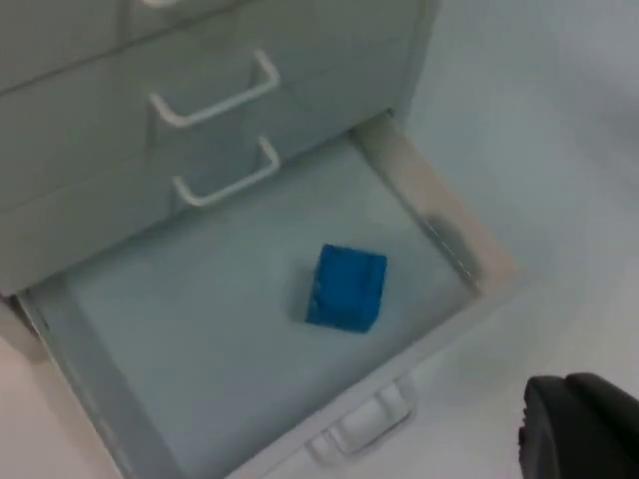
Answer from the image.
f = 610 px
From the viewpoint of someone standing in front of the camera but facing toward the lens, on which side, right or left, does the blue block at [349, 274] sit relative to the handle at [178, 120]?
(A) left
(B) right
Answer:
A
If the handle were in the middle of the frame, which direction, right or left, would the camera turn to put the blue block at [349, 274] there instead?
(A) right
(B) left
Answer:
A
